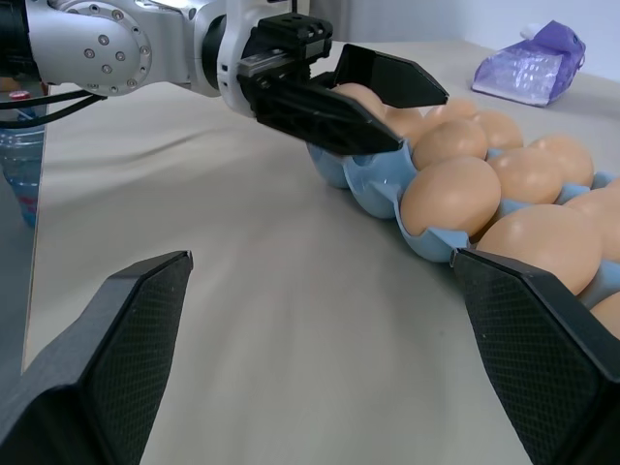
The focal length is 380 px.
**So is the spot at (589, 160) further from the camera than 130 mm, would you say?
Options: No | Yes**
Yes

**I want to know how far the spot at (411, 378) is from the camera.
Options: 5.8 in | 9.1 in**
5.8 in

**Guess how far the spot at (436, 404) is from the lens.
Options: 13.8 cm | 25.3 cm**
13.8 cm

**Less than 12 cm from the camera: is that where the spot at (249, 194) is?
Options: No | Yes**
No

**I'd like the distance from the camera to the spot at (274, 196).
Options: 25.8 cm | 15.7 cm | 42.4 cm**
25.8 cm

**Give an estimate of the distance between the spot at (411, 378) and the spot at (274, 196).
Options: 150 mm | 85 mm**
150 mm

